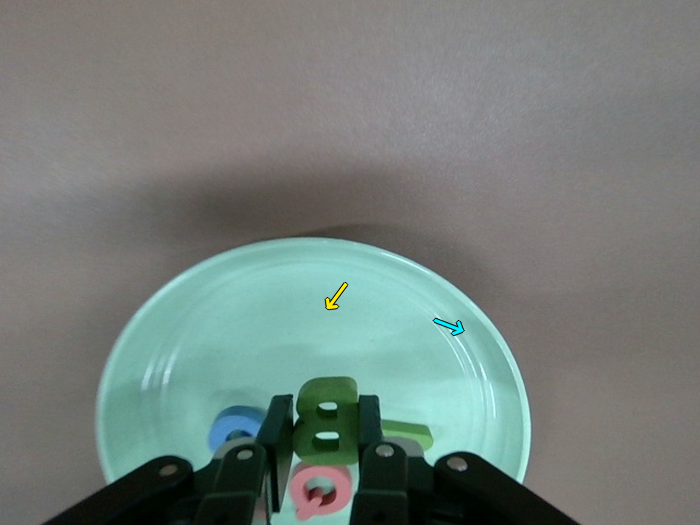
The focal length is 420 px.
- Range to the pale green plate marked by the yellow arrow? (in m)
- approximately 0.200 meters
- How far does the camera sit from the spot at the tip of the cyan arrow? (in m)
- approximately 0.194 meters
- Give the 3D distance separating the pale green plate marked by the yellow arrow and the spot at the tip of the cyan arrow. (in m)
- approximately 0.062 meters
